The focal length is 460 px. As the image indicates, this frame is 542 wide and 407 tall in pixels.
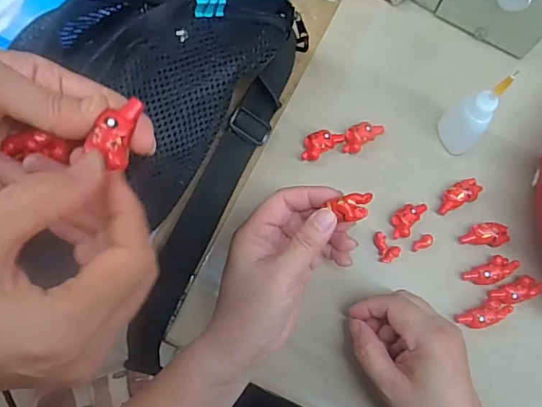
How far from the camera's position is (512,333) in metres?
0.335

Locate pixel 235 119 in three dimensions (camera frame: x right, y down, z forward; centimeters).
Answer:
(-2.5, -6.0, 35.8)

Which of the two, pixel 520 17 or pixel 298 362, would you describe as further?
pixel 520 17

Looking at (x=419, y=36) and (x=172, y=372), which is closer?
(x=172, y=372)

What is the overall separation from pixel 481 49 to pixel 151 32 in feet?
0.902

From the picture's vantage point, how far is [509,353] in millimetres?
335

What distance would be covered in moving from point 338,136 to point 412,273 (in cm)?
12.4

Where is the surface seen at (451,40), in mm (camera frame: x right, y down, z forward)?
(157, -138, 411)

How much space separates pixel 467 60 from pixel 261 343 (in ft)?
0.994

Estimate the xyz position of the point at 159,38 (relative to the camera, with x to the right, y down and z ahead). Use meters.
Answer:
(-0.068, -0.100, 0.312)

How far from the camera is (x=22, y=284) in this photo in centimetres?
17.6

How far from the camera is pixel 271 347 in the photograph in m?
0.309

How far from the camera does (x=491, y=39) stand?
40.2 centimetres

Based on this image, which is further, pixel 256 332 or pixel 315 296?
pixel 315 296

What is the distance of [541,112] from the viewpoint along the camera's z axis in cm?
39.8

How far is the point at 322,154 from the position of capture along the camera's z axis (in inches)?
14.74

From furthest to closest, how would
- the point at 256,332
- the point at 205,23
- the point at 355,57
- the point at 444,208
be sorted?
1. the point at 355,57
2. the point at 444,208
3. the point at 205,23
4. the point at 256,332

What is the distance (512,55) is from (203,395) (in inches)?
14.84

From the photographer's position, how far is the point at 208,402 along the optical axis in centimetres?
30.3

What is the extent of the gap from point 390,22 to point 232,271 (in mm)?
261

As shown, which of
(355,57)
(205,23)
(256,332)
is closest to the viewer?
(256,332)

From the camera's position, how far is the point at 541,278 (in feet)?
1.170

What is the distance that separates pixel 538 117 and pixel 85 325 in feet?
1.293
